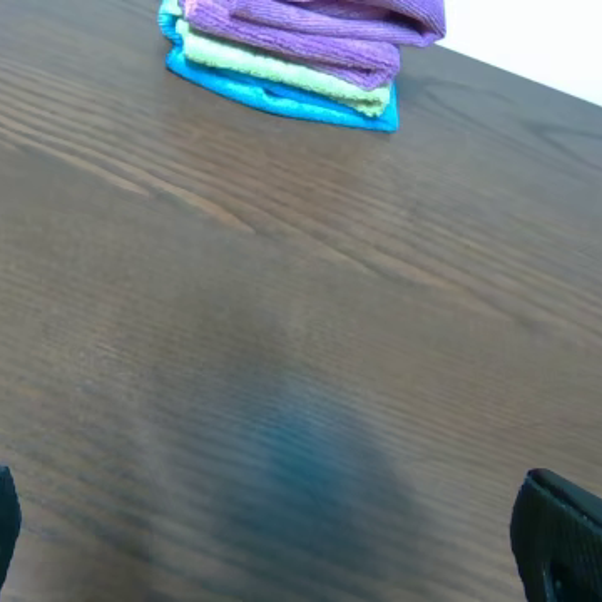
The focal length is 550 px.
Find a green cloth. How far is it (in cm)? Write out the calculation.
Position in the image: (209, 51)
Edge pixels: (182, 38), (386, 103)
Apparent span = √((386 - 182)² + (103 - 38)²) = 214 px
Actual span ≈ 14.8 cm
Distance = focal length · actual span / apparent span = 550 · 14.8 / 214 = 38.0 cm
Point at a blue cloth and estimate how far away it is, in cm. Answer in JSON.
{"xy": [273, 97], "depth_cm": 37.9}
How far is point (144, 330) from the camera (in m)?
0.249
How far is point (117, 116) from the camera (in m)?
0.342
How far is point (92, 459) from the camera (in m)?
0.207
